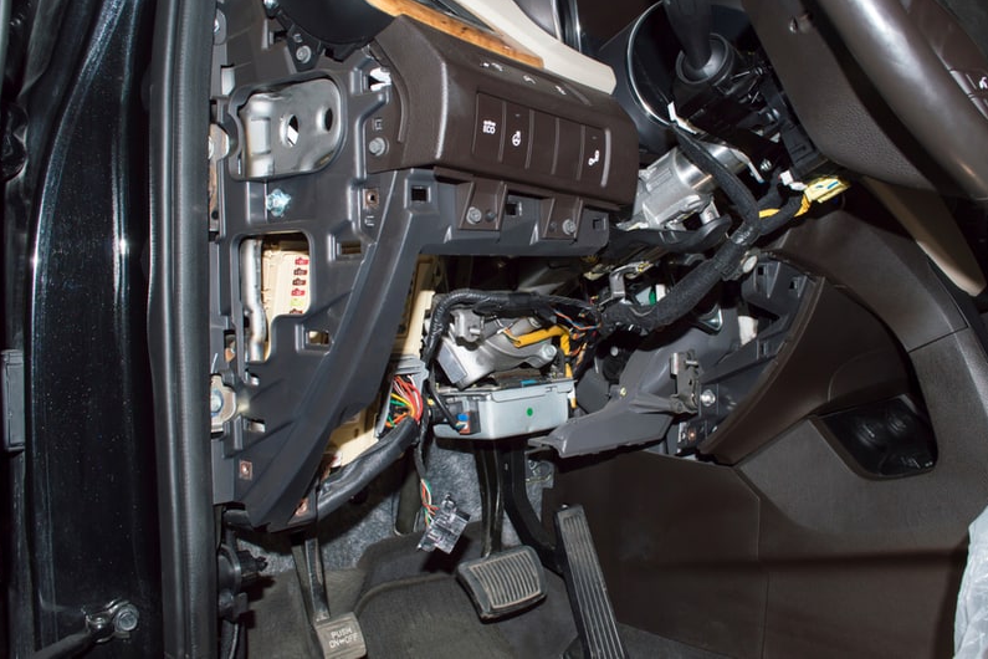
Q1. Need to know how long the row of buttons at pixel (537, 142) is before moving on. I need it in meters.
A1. 0.120

